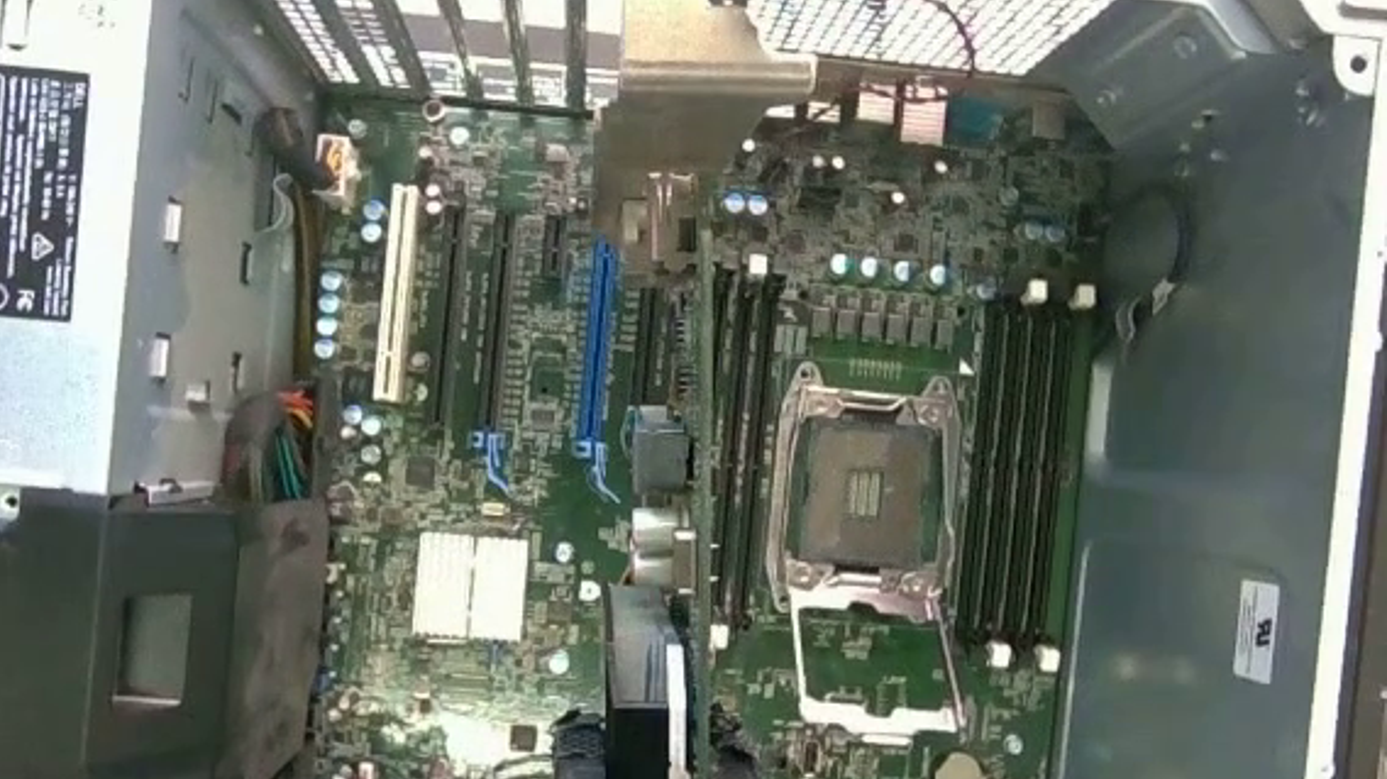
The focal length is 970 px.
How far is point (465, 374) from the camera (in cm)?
39.3
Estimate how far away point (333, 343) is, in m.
0.387
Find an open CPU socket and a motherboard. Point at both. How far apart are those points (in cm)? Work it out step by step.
Open CPU socket: at (868, 489), depth ~ 39.7 cm
Motherboard: at (487, 594), depth ~ 38.8 cm
Offset in the image plane ~ 16.2 cm
Depth offset = 39.7 - 38.8 = 0.9 cm
Straight-line distance = sqrt(offset in the image plane**2 + depth offset**2) = sqrt(16.2**2 + 0.9**2) = 16.2 cm
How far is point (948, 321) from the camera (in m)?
0.395
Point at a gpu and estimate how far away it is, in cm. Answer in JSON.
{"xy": [650, 692], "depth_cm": 13.7}
